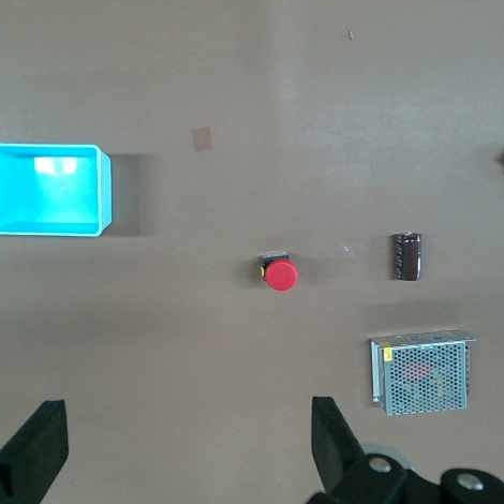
[INFO] required lateral move for the red button at (280,273): Right
[INFO] the red button at (280,273) axial distance ahead of gripper: 34 centimetres
